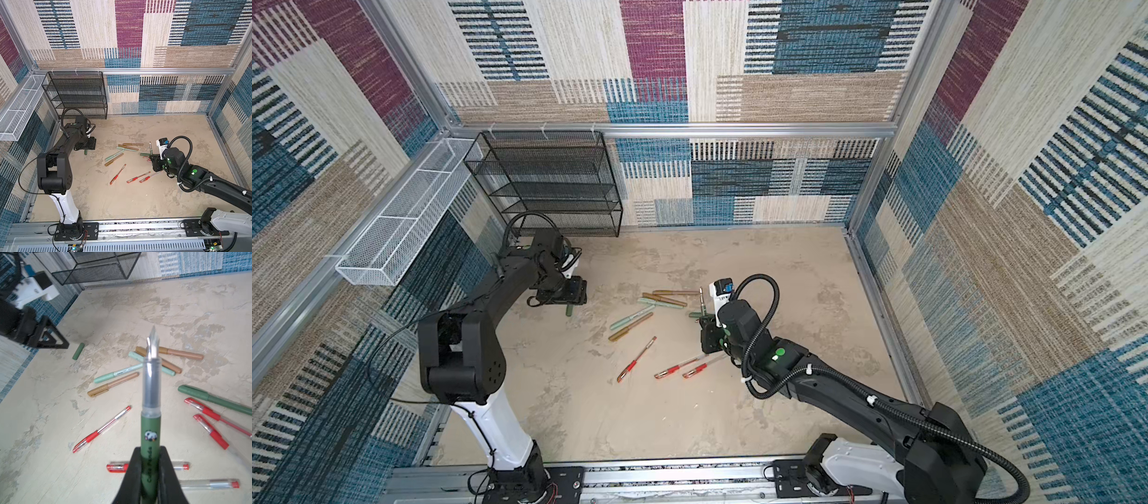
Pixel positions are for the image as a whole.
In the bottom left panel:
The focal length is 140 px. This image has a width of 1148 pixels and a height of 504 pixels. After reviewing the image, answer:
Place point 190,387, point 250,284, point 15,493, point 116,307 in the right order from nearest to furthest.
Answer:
point 190,387, point 250,284, point 15,493, point 116,307

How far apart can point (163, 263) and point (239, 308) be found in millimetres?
301

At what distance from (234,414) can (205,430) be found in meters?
0.054

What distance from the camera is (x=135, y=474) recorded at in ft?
0.231

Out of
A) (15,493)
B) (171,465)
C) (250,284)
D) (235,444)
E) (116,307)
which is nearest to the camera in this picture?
(171,465)

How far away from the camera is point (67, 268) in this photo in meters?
0.675

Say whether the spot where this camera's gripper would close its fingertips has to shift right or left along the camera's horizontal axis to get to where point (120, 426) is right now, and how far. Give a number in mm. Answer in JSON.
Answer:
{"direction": "left", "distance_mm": 24}

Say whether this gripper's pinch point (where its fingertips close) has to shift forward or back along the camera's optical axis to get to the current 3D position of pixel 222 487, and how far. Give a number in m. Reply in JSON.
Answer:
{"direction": "forward", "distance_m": 0.091}

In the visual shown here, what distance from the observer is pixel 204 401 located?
0.246 meters

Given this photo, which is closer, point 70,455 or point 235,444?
point 235,444

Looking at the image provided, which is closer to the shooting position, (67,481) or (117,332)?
(67,481)

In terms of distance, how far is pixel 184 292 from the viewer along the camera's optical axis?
1.300 feet

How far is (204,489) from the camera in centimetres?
19.6

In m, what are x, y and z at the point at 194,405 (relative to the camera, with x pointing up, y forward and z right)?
(-0.048, 0.248, 0.128)

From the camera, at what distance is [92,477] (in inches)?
11.44

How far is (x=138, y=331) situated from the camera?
1.340 ft

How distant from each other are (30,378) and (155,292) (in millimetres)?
505

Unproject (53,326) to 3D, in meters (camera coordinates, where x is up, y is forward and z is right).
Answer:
(0.102, 0.331, -0.150)

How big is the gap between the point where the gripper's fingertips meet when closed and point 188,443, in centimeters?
17.6

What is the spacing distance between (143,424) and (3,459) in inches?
20.06

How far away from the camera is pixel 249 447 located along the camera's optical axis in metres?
0.188

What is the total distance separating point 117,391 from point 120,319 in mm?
247

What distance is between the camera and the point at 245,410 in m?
0.203

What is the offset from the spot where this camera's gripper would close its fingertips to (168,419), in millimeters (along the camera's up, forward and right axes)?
(-26, 172, 68)

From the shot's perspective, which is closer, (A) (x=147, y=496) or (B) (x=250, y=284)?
(A) (x=147, y=496)

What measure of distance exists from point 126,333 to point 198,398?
0.273m

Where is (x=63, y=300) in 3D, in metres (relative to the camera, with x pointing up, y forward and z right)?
(0.344, 0.723, -0.286)
